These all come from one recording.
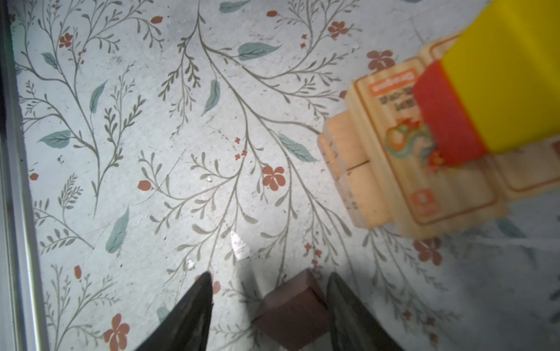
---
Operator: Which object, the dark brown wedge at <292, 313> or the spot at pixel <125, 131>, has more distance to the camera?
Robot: spot at pixel <125, 131>
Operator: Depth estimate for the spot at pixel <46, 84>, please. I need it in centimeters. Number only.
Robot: 17.8
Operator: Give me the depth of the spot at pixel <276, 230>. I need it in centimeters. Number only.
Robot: 11.6
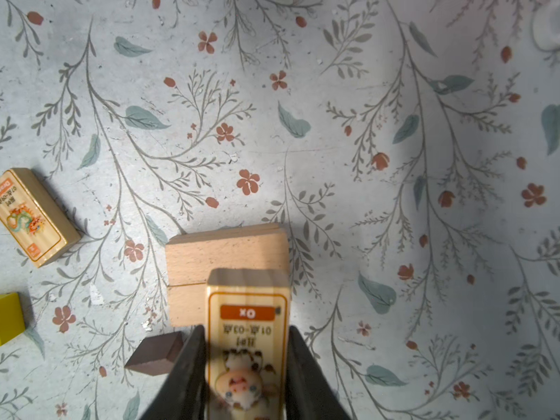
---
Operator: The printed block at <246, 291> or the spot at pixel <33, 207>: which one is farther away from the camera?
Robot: spot at pixel <33, 207>
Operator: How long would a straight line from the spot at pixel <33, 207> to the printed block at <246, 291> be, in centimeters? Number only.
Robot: 16.7
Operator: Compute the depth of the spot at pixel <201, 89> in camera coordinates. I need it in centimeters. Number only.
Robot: 15.6
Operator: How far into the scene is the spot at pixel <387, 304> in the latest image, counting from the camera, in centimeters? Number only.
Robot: 18.7
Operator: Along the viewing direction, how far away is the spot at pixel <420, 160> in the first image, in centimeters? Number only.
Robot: 6.9
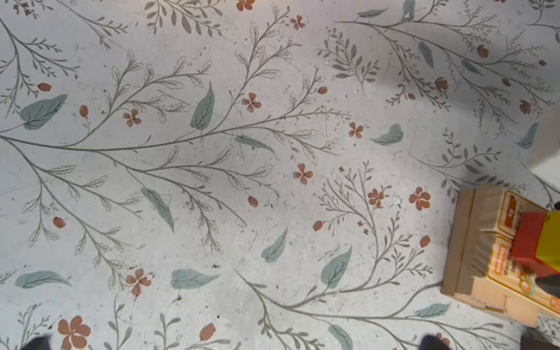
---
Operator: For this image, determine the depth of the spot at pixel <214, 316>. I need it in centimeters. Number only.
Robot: 24.3
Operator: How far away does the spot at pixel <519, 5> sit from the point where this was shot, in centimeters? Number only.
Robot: 35.5
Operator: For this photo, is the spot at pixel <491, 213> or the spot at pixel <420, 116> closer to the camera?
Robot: spot at pixel <491, 213>
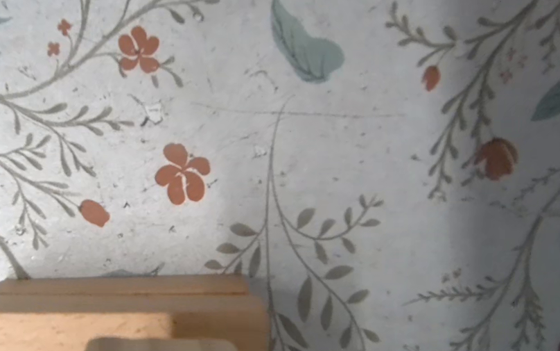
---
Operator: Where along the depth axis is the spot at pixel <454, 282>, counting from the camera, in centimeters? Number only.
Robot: 16.1
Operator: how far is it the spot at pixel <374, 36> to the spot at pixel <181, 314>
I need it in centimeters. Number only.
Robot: 9.3
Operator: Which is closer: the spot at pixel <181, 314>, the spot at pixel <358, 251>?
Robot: spot at pixel <181, 314>
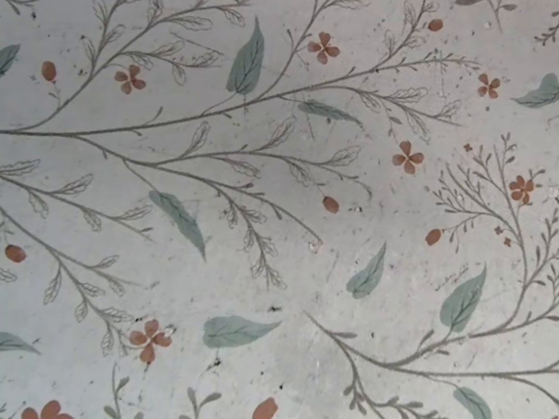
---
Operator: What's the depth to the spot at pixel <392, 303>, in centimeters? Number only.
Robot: 26.0
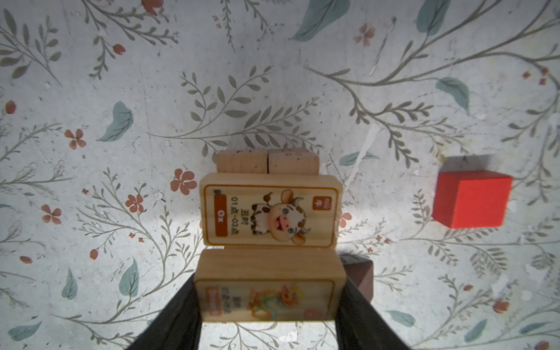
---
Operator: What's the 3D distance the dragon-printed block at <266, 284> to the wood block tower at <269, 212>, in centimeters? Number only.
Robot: 2.6
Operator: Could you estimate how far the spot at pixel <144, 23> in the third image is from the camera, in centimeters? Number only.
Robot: 25.7
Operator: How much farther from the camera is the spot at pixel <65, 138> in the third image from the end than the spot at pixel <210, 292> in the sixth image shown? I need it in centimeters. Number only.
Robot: 5.3
